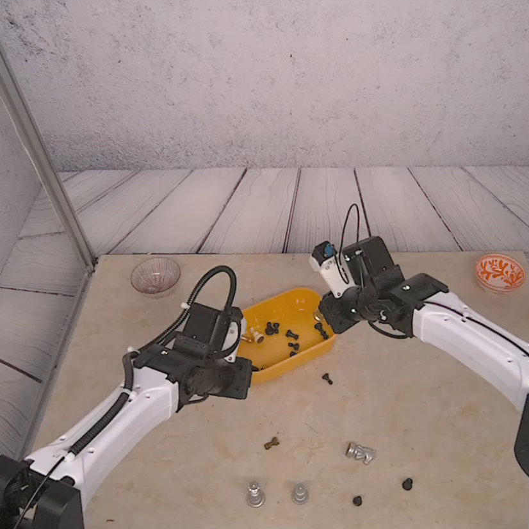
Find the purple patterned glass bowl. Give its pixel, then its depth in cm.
(155, 275), 116.7 cm
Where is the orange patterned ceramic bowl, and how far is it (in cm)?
(500, 274), 116.3 cm
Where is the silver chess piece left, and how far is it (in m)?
(255, 499), 0.837 m
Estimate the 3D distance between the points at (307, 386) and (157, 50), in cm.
70.8
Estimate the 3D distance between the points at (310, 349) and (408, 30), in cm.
62.2
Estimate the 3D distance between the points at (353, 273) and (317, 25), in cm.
47.1
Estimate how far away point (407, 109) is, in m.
0.981
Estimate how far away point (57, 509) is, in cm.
41.3
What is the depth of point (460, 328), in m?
0.587
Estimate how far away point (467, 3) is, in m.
0.832
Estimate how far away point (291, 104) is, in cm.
97.1
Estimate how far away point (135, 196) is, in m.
1.135
